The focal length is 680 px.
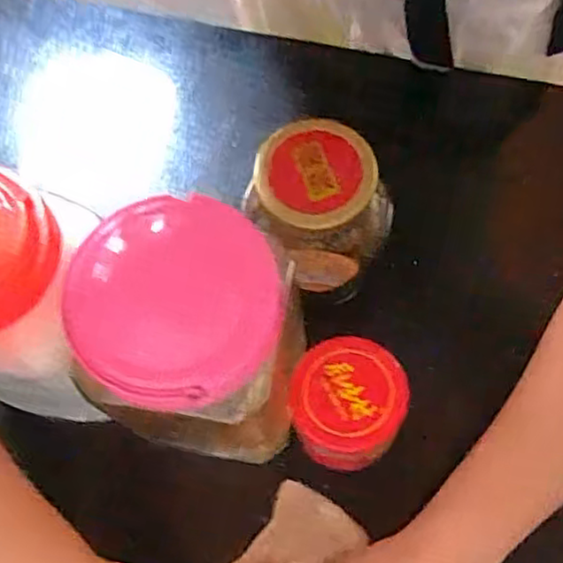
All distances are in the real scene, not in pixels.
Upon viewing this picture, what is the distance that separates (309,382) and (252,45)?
35.0 cm

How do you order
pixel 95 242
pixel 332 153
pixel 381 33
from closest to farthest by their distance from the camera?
pixel 95 242 → pixel 332 153 → pixel 381 33

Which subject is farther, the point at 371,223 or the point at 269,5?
the point at 269,5

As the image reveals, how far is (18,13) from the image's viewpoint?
639 mm

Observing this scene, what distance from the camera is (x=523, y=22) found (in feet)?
1.893

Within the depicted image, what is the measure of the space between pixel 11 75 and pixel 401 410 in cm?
47.6

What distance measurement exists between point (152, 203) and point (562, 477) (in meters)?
0.262

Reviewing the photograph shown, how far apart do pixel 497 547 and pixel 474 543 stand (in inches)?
0.54

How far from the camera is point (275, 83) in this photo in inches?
24.42

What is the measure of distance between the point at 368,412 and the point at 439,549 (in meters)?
0.087

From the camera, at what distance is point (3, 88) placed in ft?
2.104

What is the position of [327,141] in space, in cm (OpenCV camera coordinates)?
(2.8, -8.1, 41.4)

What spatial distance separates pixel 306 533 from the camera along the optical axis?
438 millimetres

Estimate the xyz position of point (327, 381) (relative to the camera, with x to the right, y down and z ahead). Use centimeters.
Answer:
(2.7, 5.9, 38.7)

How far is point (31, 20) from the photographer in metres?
0.639

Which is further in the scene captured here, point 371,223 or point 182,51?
point 182,51

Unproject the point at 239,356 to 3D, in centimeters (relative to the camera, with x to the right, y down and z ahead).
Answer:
(-1.9, 3.6, 31.5)

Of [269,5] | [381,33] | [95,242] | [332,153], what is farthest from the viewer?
[269,5]

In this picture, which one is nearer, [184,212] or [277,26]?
[184,212]

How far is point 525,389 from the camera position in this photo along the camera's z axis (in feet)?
1.238

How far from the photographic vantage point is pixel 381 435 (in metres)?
0.379

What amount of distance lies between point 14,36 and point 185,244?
15.53 inches

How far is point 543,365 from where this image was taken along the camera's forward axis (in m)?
0.375
